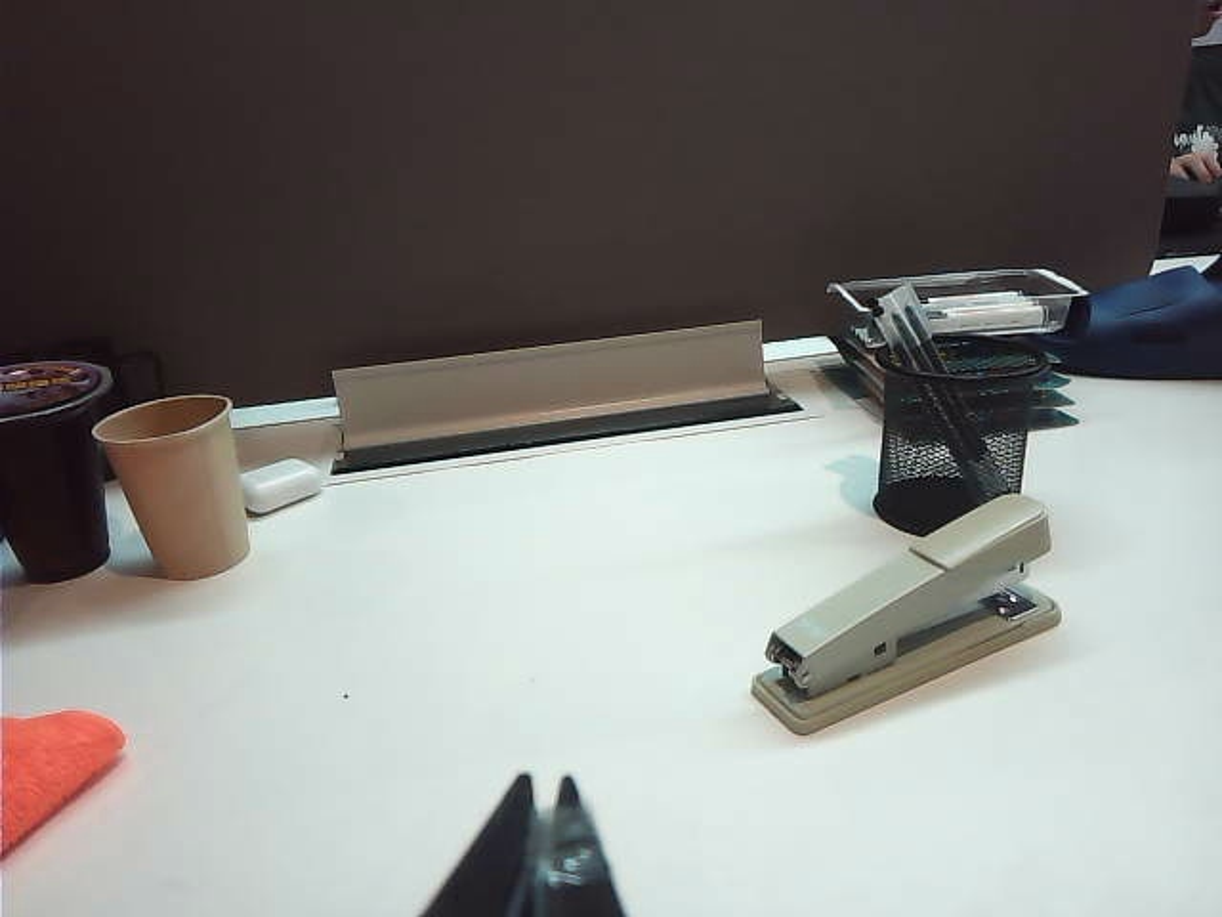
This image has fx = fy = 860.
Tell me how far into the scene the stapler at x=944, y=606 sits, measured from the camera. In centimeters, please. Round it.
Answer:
The depth is 39 centimeters.
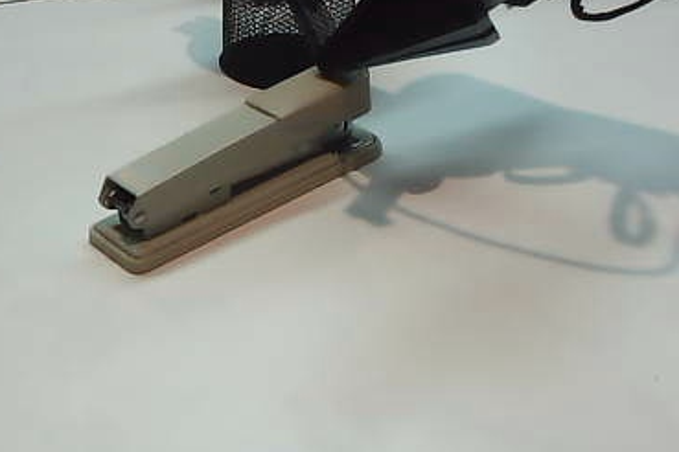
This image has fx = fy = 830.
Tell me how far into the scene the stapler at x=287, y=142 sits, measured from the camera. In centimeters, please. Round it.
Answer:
The depth is 39 centimeters.
